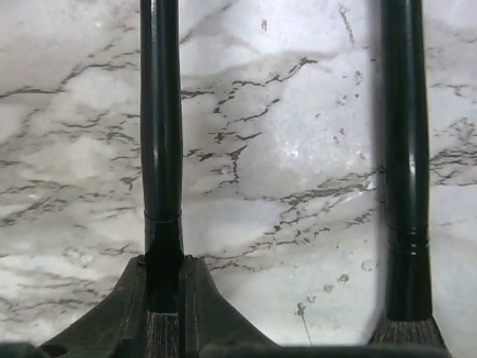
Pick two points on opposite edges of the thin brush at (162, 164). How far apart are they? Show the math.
True size ~ 1.1 cm
Edge pixels: (142, 164), (181, 164)
Apparent size = 181 - 142 = 39 px
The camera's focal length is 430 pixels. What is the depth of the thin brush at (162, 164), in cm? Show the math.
Depth = focal length * true size / apparent size = 430 * 1.1 / 39 = 12.1 cm
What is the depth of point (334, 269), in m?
0.18
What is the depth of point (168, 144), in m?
0.12
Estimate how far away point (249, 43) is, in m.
0.14
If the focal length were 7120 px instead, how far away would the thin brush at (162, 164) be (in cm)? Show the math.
Depth = focal length * true size / apparent size = 7120 * 1.1 / 39 = 200.8 cm
